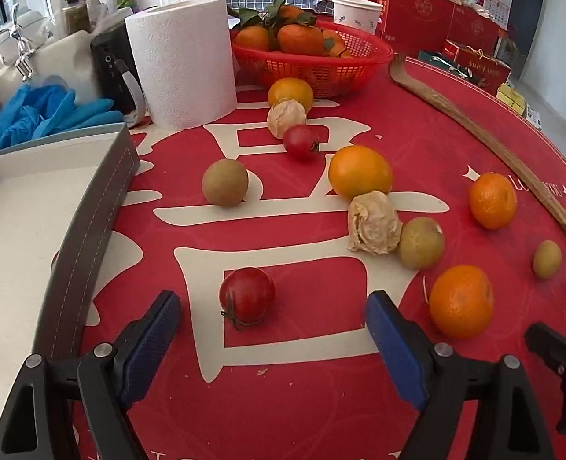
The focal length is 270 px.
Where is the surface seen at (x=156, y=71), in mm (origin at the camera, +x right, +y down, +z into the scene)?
(-90, -113, 153)

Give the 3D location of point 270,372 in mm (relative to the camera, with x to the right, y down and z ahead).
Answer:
(-5, 61, 103)

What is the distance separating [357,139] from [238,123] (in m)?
0.094

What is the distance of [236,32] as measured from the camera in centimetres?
20.4

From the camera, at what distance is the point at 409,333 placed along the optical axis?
81 millimetres

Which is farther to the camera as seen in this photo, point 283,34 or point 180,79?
point 283,34

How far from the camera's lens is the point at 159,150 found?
181 mm

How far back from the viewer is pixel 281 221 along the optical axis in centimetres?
14.7

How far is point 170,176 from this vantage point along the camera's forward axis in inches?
6.52

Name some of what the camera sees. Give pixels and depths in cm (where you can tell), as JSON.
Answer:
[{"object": "paper cup", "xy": [356, 12], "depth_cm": 25.7}, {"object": "red tomato", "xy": [247, 296], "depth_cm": 10.2}, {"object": "white tray", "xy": [15, 230]}, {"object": "paper towel roll", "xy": [184, 63], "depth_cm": 15.4}]

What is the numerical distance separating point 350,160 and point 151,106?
6.34 inches

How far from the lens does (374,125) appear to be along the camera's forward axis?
20.7cm

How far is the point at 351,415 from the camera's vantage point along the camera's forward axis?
0.302 feet

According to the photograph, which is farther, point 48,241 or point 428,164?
point 428,164

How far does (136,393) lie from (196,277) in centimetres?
7.0

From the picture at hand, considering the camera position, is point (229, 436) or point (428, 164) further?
point (428, 164)

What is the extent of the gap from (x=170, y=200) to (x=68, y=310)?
3.49 inches

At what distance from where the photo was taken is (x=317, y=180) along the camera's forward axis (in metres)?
0.167
